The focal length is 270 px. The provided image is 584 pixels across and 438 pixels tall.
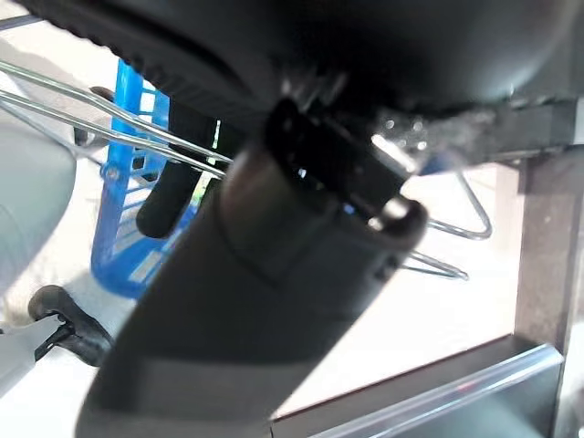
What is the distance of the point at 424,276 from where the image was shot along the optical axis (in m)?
0.740

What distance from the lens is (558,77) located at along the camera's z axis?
1.698ft

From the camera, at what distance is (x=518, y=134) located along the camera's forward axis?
1.800 ft

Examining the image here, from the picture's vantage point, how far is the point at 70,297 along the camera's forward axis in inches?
19.53

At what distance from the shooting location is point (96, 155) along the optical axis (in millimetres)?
469

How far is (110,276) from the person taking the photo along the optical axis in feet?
0.913

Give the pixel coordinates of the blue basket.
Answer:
[127, 192]

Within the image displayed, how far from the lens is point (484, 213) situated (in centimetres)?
75.7
